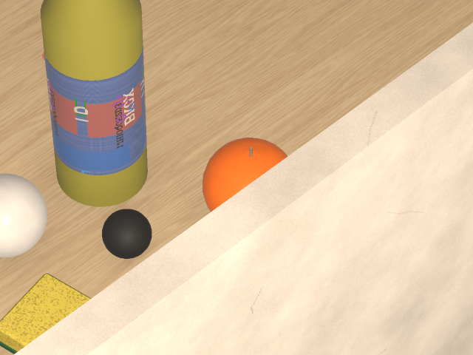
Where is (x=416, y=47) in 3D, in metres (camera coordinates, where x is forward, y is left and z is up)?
(1.502, -0.161, 0.116)

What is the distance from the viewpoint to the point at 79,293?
1.289m

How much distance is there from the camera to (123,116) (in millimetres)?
1305

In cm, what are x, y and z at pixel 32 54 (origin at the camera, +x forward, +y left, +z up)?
(148.9, 18.1, 10.9)

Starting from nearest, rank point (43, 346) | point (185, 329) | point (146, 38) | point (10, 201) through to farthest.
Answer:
point (43, 346)
point (185, 329)
point (10, 201)
point (146, 38)

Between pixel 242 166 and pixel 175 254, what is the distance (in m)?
0.616

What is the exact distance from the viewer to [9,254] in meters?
1.314

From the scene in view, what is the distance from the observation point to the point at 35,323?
1.271m

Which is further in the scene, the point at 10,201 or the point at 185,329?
the point at 10,201

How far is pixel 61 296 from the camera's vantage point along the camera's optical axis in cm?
128.8

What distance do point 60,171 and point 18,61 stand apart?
0.158 metres

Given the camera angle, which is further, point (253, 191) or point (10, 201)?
point (10, 201)

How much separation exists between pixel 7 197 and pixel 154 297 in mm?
627

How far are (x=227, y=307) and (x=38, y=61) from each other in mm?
784

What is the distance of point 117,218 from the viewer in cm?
132.0

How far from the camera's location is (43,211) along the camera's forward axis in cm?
131.7

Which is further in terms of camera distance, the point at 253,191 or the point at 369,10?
the point at 369,10

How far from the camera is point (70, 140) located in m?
1.324

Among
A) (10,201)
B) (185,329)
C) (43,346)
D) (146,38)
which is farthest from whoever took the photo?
(146,38)

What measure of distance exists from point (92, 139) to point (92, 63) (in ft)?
0.280

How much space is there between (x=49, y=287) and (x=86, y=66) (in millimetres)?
175

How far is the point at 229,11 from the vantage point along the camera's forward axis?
1528mm

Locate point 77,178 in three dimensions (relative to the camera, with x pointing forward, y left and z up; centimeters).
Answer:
(135.6, 12.8, -0.1)
